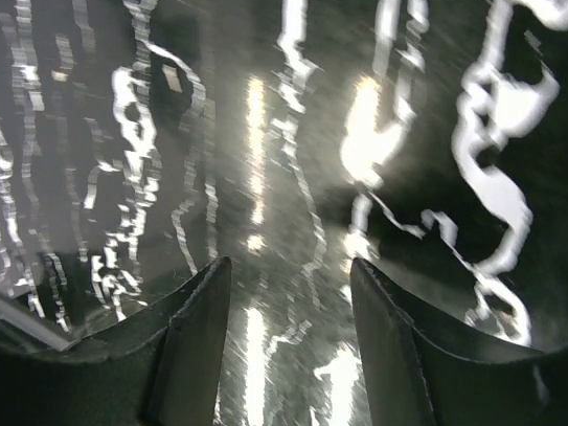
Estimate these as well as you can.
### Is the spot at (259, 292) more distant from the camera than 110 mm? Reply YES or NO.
YES

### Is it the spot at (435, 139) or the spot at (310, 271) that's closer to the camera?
Pretty sure it's the spot at (435, 139).

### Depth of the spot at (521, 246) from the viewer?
The camera is 129 mm from the spot at (521, 246).

